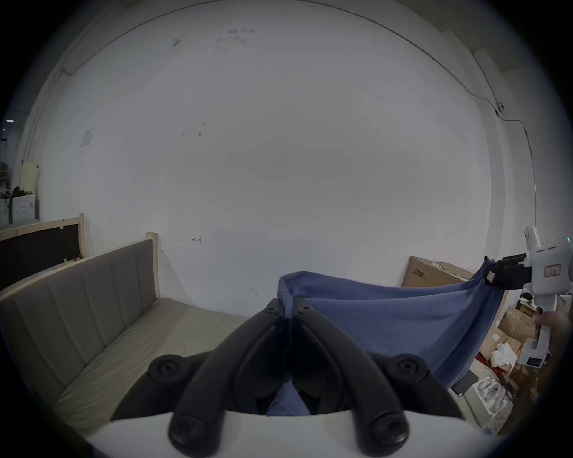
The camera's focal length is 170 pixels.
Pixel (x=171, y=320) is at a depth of 63.9 cm.
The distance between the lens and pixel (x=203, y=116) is 70.1 cm.
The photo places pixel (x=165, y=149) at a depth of 71.0 cm.
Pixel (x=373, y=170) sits 79.9 cm from the camera.
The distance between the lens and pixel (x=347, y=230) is 83.6 cm.
